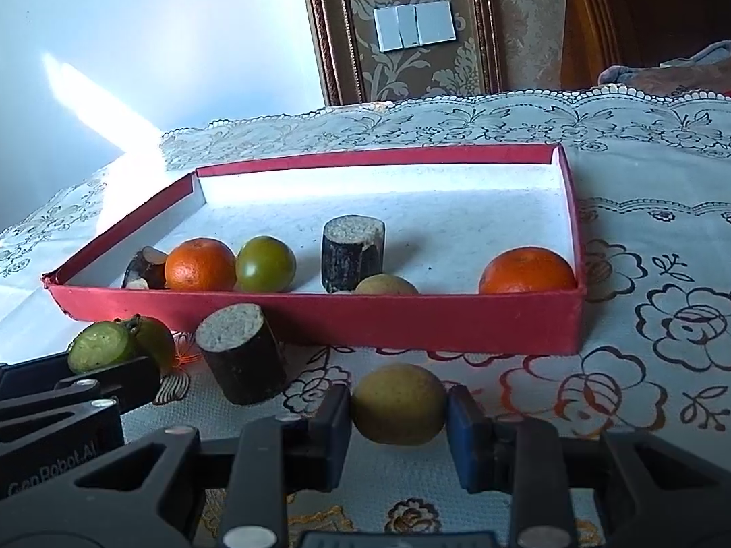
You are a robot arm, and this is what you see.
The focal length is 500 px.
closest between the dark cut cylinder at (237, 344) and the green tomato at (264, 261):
the dark cut cylinder
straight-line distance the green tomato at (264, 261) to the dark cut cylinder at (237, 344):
3.1 inches
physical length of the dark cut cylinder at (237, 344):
1.8 inches
